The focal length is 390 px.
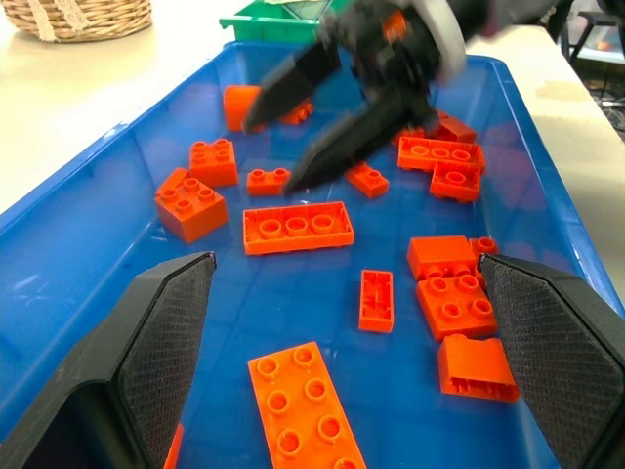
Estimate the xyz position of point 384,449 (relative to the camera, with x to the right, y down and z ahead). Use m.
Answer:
(0.027, 0.080, 0.143)

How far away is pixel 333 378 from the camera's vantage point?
6.49 inches

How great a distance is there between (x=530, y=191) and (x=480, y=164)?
0.271 feet

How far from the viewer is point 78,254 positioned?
18.6cm

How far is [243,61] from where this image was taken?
343 mm

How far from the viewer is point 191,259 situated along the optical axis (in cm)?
9.1

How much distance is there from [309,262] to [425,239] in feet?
0.212

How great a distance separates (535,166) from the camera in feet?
0.620

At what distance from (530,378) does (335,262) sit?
0.462 feet

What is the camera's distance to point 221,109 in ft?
1.045

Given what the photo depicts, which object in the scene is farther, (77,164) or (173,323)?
(77,164)

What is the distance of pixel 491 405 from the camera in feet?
0.512

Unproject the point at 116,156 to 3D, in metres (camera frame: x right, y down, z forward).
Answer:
(-0.105, -0.043, 0.207)

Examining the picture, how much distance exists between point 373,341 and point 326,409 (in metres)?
0.044

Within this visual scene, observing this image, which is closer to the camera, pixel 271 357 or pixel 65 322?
pixel 271 357

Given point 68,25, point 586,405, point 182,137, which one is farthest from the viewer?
point 68,25

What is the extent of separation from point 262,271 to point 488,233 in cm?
13.5

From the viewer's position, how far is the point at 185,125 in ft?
0.884

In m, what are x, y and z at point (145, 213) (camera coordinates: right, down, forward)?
(-0.100, -0.014, 0.233)

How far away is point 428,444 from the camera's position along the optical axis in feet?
0.476

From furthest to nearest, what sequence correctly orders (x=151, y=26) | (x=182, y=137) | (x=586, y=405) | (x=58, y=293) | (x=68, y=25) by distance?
(x=151, y=26)
(x=68, y=25)
(x=182, y=137)
(x=58, y=293)
(x=586, y=405)

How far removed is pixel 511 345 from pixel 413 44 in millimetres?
147

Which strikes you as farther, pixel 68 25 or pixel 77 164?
pixel 68 25
